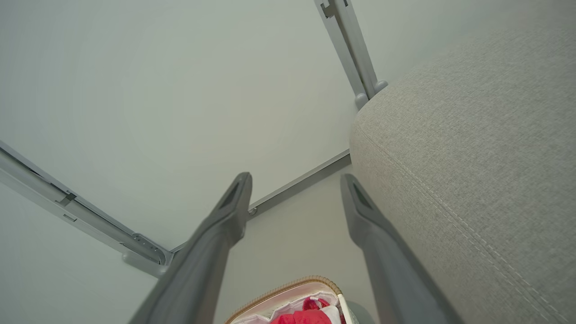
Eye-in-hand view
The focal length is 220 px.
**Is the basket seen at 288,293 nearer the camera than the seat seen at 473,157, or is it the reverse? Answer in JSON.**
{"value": "seat"}

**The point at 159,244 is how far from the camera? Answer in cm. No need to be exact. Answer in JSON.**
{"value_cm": 96}

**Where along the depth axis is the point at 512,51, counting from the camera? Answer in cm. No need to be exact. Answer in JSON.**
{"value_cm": 26}

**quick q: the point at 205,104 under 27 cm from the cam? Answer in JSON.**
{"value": false}

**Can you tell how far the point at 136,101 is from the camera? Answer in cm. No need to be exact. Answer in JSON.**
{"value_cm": 63}

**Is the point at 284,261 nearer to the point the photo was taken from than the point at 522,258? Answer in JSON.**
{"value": false}

